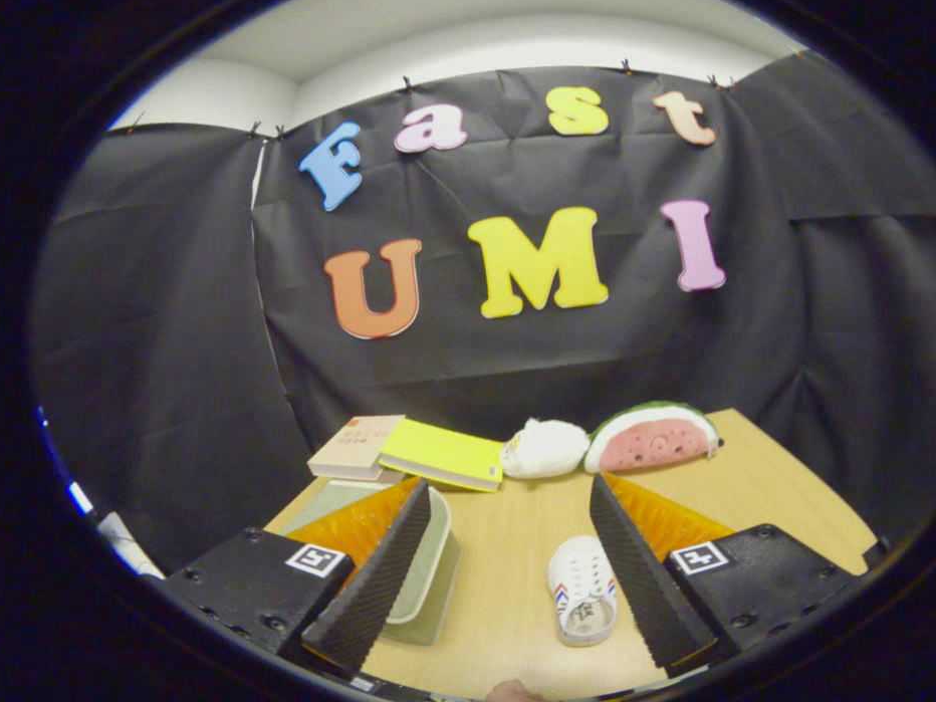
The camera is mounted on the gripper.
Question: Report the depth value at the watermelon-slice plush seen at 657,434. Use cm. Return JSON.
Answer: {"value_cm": 57.3}

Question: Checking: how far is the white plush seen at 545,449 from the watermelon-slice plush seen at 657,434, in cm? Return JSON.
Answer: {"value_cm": 22.4}

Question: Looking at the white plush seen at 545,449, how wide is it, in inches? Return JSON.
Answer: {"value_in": 6.5}

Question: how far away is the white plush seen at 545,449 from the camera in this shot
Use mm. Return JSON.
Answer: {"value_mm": 599}

